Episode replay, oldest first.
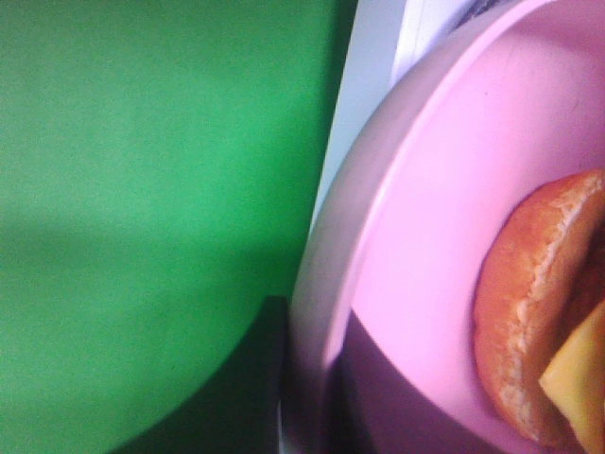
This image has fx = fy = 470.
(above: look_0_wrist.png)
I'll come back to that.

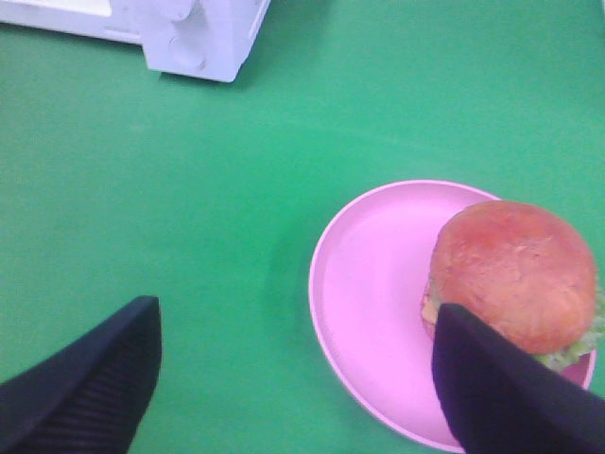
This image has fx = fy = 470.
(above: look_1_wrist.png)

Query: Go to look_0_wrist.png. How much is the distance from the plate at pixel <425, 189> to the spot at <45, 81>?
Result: ~12.2 centimeters.
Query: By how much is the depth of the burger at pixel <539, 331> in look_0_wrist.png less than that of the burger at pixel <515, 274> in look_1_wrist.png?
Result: 13.5 centimeters.
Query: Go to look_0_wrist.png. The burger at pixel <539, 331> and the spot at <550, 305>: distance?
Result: ~0.9 centimeters.
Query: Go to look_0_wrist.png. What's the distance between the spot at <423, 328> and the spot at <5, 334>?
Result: ~13.3 centimeters.
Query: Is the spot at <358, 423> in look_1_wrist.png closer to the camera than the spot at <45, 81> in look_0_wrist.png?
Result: No.
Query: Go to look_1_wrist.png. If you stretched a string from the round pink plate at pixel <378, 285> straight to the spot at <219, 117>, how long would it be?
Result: ~23.8 centimeters.
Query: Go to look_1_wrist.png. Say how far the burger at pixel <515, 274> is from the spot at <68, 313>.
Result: ~31.6 centimeters.
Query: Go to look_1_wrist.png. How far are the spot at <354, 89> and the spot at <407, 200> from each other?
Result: ~16.3 centimeters.
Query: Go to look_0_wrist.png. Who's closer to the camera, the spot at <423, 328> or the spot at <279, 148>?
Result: The spot at <423, 328>.
